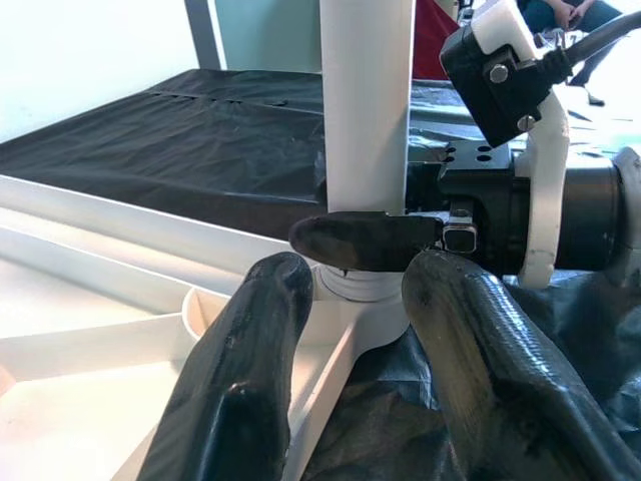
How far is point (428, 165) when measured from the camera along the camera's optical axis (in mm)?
183

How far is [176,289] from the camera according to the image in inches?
8.58

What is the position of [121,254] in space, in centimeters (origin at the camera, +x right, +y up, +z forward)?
(-14.9, -0.9, 29.6)

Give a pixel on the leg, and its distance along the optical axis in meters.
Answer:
(365, 101), 0.158 meters

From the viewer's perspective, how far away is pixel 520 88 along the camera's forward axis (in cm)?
13.4

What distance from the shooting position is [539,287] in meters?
0.160

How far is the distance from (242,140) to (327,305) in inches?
13.96

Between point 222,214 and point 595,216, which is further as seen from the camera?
point 222,214

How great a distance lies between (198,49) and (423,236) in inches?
34.69

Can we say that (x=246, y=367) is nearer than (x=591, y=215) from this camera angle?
Yes

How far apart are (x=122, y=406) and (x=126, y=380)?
0.049ft

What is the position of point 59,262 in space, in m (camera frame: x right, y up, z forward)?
(-0.176, -0.013, 0.267)

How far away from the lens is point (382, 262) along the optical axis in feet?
0.567

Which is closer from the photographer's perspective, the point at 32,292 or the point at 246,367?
the point at 246,367

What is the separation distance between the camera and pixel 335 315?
20.8 centimetres

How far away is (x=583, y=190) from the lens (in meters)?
0.151

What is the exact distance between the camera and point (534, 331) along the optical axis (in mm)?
64

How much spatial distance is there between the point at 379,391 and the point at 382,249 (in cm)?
7.8
